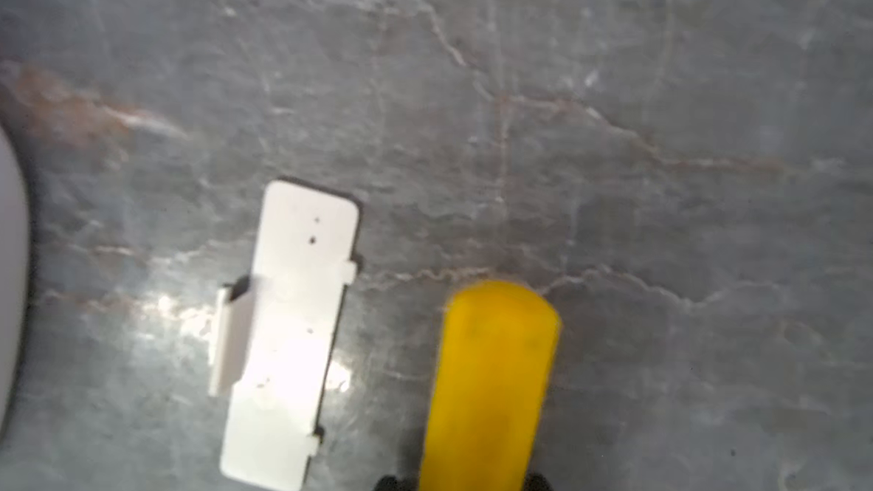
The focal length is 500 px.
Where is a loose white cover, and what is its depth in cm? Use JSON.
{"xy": [285, 331], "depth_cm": 9.3}
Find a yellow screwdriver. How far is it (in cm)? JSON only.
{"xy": [484, 431], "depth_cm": 8.0}
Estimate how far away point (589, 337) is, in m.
0.091
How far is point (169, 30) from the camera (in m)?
0.085
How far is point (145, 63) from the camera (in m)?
0.086
